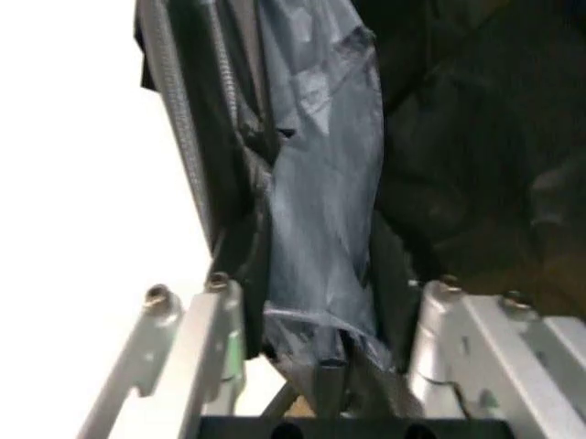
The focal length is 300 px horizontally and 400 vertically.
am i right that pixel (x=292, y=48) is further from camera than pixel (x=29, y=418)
no
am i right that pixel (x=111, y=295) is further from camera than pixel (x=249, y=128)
yes
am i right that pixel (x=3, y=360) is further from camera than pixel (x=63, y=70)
yes
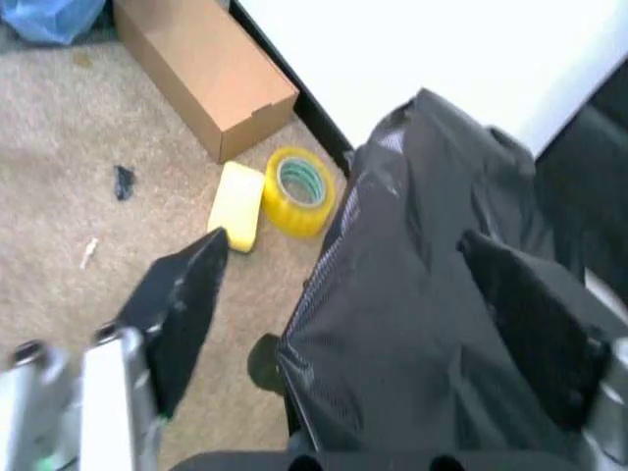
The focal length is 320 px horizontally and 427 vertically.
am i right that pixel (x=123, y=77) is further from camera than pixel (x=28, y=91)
yes
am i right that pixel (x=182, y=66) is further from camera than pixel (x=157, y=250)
yes
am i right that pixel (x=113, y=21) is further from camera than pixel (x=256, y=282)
yes
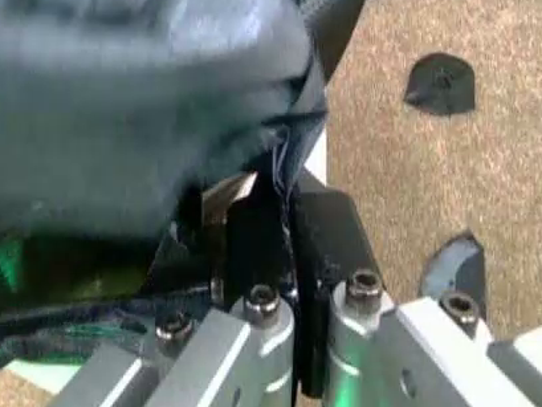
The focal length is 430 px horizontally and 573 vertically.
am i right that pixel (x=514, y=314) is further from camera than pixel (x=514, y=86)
no
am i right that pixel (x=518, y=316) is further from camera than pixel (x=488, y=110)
no
